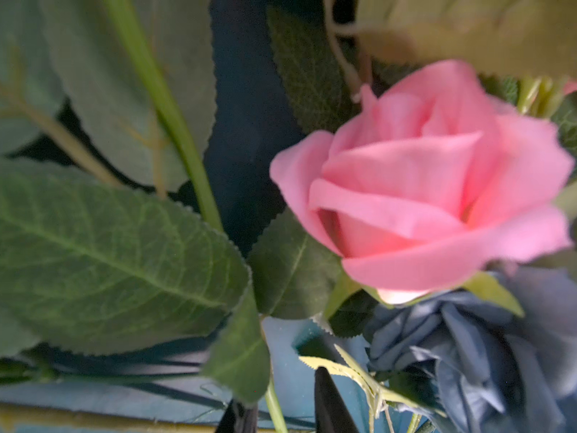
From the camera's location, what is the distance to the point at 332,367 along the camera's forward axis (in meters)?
0.135

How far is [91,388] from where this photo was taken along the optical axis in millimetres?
72

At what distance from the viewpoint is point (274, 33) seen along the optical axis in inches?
2.60

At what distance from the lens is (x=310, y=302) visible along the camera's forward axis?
0.078m

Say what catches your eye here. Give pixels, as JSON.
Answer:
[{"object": "thin stem", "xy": [270, 390]}]

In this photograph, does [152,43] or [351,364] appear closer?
[152,43]

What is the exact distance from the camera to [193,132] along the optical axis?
0.210 ft

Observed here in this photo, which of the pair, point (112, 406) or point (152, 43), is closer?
point (152, 43)

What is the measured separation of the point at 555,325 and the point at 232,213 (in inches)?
3.52

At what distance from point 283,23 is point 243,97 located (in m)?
0.020

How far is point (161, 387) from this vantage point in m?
0.085

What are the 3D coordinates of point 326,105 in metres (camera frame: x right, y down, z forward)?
(0.011, -0.031, 0.075)

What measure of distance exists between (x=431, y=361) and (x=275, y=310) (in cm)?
5.6

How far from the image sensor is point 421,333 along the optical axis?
0.079m

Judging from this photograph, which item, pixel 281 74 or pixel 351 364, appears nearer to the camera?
pixel 281 74

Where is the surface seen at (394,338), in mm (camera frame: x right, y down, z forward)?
(39, 42, 86)

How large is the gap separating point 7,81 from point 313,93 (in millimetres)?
66

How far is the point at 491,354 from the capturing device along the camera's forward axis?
0.068 m
